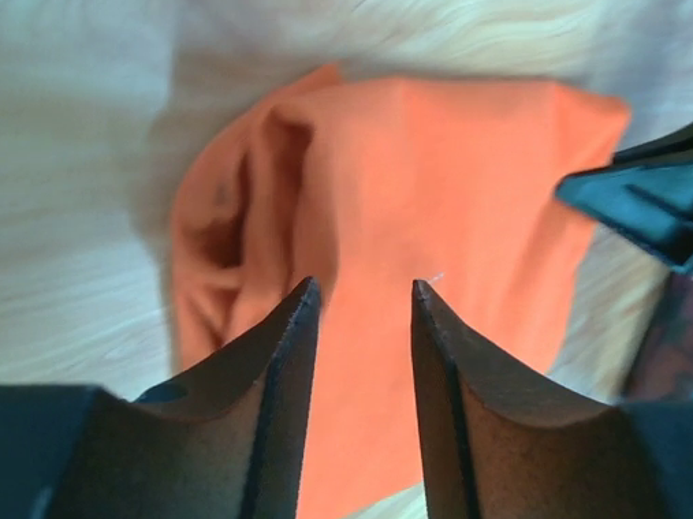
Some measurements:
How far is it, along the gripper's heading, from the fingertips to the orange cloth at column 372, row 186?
Still 4.0 centimeters.
